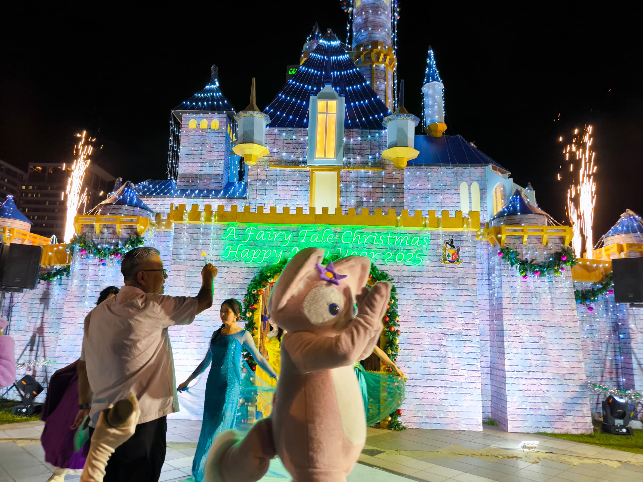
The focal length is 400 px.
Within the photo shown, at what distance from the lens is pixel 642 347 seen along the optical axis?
9680mm

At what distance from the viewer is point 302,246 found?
28.4 feet

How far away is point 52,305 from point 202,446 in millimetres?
8322

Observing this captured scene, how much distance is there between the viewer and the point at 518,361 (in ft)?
27.6

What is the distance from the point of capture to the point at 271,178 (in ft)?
34.8

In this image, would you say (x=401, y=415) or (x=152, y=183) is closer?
(x=401, y=415)

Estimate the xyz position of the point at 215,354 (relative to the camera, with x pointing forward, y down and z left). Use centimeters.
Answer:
(439, 125, 116)

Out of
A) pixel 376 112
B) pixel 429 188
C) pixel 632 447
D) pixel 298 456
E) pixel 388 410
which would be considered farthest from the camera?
pixel 429 188

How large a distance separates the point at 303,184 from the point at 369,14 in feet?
56.9

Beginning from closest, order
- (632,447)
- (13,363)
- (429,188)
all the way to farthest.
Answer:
(13,363)
(632,447)
(429,188)

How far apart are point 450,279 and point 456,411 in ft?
8.83

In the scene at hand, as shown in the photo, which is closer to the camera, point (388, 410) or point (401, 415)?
point (388, 410)

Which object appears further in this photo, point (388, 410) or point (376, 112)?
point (376, 112)

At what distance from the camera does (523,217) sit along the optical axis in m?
9.09

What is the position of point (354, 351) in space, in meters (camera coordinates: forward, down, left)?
(2.02, 0.56, -0.17)

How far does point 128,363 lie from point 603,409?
1003 cm

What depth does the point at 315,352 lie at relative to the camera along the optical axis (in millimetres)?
2088

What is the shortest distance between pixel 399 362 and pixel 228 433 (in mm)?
6416

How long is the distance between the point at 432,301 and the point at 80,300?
7.90 m

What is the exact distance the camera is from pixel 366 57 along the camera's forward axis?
73.7ft

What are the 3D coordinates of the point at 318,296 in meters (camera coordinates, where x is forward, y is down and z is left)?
(2.28, 0.32, 0.02)

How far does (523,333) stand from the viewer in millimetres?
8516

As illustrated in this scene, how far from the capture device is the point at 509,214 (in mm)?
9328
